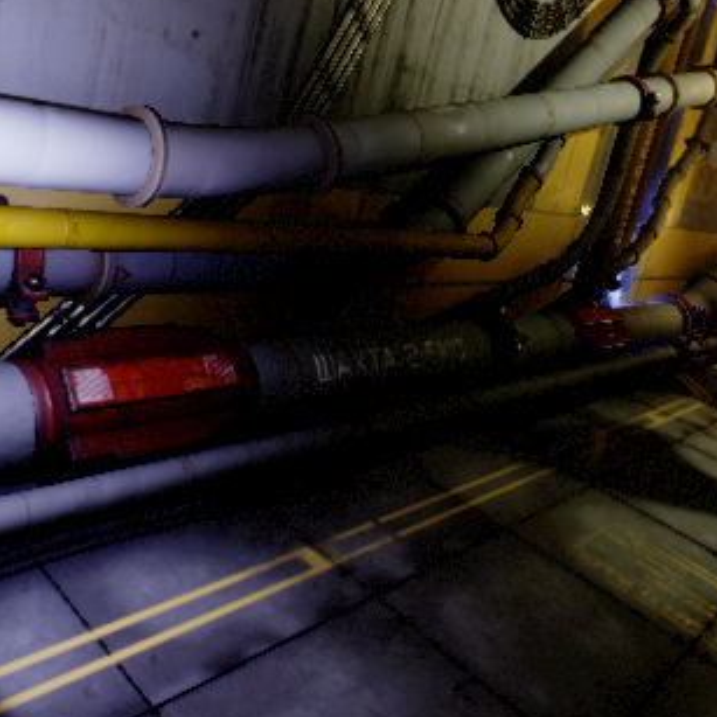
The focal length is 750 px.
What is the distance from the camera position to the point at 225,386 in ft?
18.6

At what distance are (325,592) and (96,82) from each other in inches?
150

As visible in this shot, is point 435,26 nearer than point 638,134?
Yes

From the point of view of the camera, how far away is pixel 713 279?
13925 millimetres

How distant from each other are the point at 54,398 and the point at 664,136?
457 inches

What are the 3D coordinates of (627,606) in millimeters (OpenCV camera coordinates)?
(1905, 1687, 5357)

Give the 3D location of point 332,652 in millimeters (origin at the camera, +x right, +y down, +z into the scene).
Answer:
(-102, 1547, 4392)

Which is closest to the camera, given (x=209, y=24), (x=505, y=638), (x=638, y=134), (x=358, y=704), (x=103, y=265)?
(x=358, y=704)

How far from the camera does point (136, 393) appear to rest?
5.19 meters

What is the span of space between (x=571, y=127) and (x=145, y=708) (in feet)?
21.4

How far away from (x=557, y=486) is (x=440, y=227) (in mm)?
2796

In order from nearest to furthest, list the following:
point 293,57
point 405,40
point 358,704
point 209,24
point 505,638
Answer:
point 358,704 → point 505,638 → point 209,24 → point 293,57 → point 405,40

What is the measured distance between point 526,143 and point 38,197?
200 inches

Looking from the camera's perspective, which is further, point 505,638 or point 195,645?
point 505,638

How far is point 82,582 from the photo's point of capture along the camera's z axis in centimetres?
452

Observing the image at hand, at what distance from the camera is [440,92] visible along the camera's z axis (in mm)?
7819

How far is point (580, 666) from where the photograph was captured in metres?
4.68

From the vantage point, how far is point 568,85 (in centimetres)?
831

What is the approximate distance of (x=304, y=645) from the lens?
14.4 feet

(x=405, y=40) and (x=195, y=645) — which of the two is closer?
(x=195, y=645)

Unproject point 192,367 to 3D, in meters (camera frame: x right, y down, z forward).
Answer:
(-1.14, 0.02, 5.56)

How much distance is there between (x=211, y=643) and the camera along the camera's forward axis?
4287mm

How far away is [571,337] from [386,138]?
4790mm
